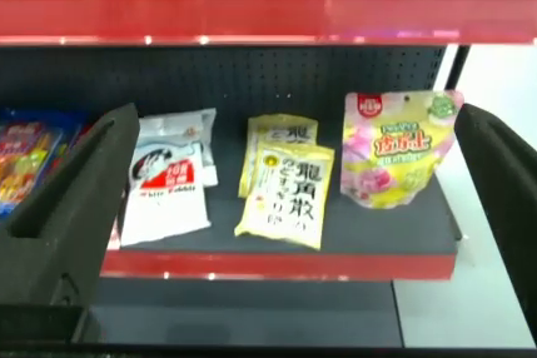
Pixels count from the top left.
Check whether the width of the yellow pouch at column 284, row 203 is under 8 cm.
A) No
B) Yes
A
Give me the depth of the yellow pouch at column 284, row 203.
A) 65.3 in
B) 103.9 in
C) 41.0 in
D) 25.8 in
D
